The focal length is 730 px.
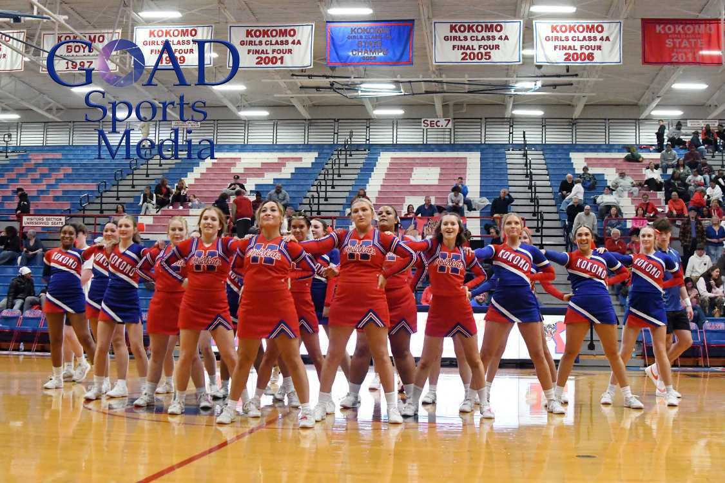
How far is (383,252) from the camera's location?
6.33 metres

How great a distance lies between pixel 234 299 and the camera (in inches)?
311

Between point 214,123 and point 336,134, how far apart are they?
535cm

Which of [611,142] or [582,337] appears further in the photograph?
[611,142]

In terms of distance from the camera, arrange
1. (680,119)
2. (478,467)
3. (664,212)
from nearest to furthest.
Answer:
(478,467) < (664,212) < (680,119)

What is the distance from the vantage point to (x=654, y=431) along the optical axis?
6.10 metres

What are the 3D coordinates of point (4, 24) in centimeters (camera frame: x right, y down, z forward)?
(-949, -575, 1936)

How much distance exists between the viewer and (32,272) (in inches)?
659

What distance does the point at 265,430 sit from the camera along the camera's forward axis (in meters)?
5.88

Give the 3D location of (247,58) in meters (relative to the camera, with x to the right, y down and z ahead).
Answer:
(-2.46, -3.92, 15.59)

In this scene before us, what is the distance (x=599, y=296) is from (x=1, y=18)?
15322 mm

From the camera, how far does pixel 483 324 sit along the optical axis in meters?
12.2

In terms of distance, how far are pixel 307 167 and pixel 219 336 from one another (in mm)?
19190

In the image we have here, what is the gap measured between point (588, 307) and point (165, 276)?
13.6 feet

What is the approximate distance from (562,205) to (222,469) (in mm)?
15410

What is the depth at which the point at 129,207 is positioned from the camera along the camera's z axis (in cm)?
2245

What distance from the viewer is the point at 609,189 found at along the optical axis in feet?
61.1

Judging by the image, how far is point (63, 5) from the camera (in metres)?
20.1

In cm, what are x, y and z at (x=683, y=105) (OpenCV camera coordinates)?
(1254, -533, 2852)

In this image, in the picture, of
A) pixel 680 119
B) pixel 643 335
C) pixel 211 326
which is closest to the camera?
pixel 211 326

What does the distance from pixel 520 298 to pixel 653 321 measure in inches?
77.6

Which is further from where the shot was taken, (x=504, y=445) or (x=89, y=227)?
(x=89, y=227)

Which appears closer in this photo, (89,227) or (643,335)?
(643,335)
